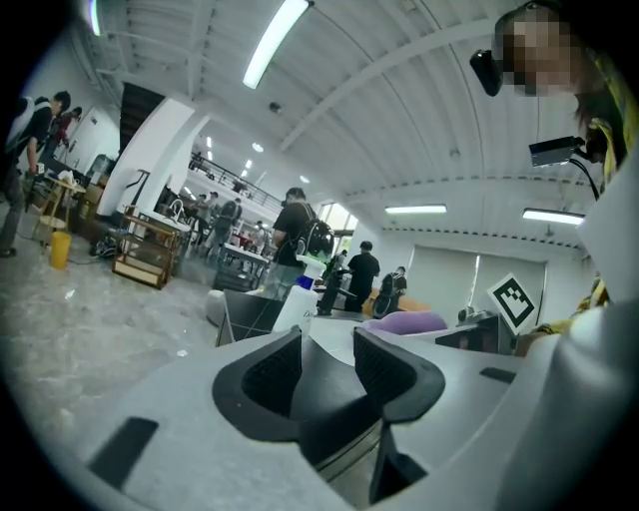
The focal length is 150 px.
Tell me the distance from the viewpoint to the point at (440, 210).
2.14 metres
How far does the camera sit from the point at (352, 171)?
2.68 metres
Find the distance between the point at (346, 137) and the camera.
1.89 metres
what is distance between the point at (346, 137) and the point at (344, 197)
1.77 metres
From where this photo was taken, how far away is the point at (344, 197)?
3.62 metres
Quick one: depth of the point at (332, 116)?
1.62 metres
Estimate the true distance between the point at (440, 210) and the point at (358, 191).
1.79 metres
